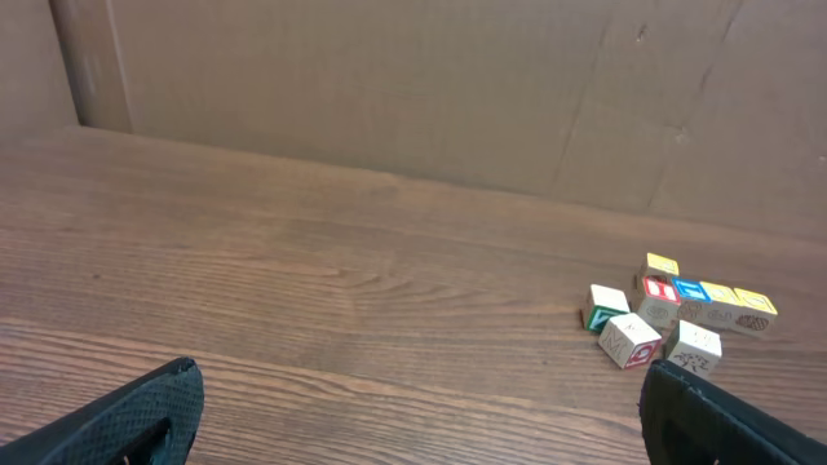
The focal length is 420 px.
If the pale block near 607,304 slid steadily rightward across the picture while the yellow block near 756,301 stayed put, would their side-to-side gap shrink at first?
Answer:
Yes.
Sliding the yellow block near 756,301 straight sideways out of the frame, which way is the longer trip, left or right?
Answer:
Left.
